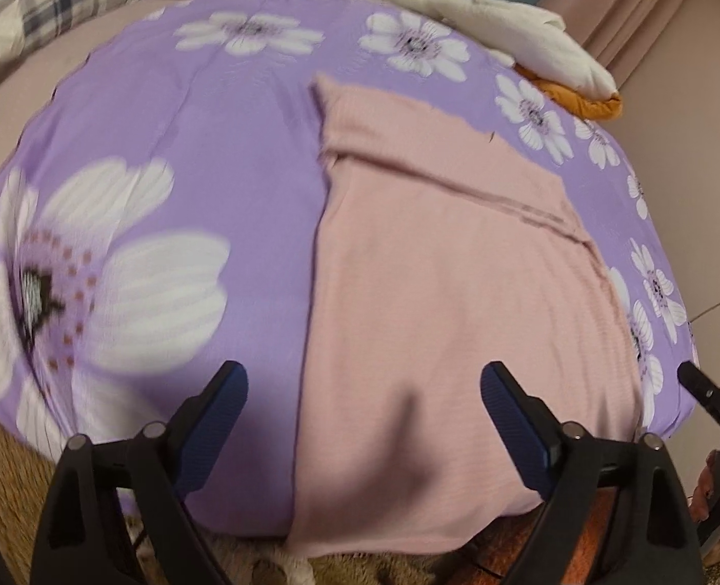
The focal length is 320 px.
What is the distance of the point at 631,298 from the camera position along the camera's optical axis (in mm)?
349

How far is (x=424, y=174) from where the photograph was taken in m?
0.254

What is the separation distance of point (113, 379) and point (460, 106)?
534 mm

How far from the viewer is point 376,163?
0.245 meters

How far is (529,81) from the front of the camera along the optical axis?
622 mm

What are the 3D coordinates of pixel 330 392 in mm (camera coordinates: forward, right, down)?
(146, -14, 48)

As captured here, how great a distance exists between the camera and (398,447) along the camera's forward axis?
0.471ft

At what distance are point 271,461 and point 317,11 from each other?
71.4 centimetres

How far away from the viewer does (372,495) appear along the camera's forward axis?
0.131m

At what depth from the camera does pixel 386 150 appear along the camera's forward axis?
241 millimetres

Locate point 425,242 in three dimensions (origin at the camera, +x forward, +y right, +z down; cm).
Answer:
(21.8, 4.6, -3.6)

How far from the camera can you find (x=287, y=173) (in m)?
0.211

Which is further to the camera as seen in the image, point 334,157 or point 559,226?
point 559,226

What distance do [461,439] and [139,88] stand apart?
1.310 feet

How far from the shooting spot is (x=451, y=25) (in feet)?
2.035

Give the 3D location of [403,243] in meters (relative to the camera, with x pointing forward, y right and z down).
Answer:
(0.210, 0.030, -0.033)

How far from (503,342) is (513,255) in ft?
0.313

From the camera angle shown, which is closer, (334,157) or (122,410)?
(122,410)

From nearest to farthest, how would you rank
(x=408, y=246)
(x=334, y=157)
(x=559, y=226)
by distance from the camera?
(x=408, y=246)
(x=334, y=157)
(x=559, y=226)

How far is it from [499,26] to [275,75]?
2.124ft

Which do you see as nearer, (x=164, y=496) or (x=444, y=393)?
(x=164, y=496)

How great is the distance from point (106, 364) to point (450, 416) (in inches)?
7.04

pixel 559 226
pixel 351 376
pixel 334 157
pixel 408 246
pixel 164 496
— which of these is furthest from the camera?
pixel 559 226
